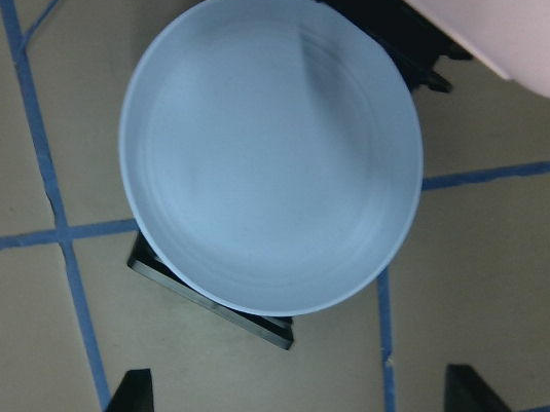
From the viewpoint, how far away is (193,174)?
0.343m

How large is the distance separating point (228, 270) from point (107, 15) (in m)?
0.194

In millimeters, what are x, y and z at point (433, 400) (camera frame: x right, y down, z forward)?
(151, 185, 461)

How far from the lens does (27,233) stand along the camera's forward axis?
1.188 feet

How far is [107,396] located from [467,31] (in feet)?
1.294

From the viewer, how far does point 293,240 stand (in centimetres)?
36.2

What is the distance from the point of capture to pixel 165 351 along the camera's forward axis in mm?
409

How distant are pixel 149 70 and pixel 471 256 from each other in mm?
304

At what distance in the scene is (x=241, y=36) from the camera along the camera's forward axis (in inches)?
12.72

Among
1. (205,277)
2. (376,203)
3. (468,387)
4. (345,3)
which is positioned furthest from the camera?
(376,203)

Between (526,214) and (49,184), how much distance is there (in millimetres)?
387

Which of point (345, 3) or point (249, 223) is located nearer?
point (345, 3)

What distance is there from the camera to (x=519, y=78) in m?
0.197

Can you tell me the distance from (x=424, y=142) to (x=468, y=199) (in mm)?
65

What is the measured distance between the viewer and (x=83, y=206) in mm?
361

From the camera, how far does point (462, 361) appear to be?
452 mm

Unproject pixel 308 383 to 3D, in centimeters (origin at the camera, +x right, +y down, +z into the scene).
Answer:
(3.1, 16.1, 43.7)

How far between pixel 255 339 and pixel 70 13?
0.952ft

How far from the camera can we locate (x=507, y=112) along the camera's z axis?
1.259ft

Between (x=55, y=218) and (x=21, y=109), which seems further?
(x=55, y=218)

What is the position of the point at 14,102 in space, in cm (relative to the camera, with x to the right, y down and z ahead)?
(-18.2, -7.3, 33.1)

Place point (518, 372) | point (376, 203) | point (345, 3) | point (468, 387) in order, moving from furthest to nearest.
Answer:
point (518, 372) > point (376, 203) > point (345, 3) > point (468, 387)

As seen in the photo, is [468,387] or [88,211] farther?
[88,211]
